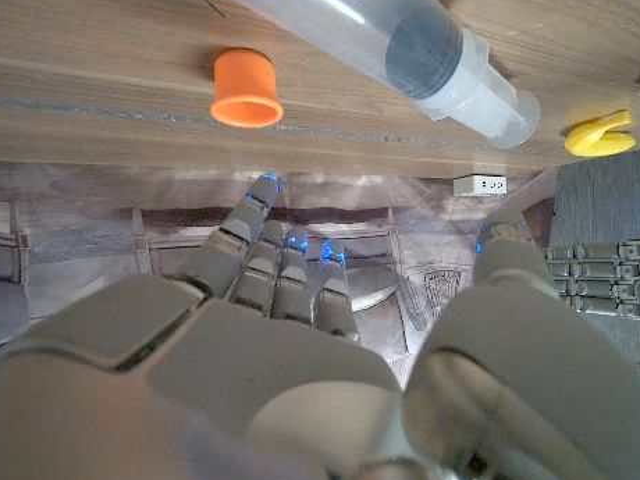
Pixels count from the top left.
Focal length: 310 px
**Question:** How much further from the camera does the spot @ (598, 132) appear to be than point (416, 61)? In mm, please.
**Answer:** 277 millimeters

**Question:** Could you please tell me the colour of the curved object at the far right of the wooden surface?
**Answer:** The curved object at the far right is yellow.

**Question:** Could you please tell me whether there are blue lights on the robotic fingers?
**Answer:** Yes, there are blue lights on the robotic fingers.

**Question:** Which is more close to camera, point (480, 142) or point (85, 20)?
**Answer:** Point (85, 20)

**Question:** Estimate the distance between the camera and point (28, 189). In mm, please.
**Answer:** 531 millimeters

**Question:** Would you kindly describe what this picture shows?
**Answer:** A grey robotic hand with blue lights on its fingertips reaches toward a wooden surface holding a large clear syringe-like tube, a small flared object and a curved object, with part of another robotic hand visible at the right.

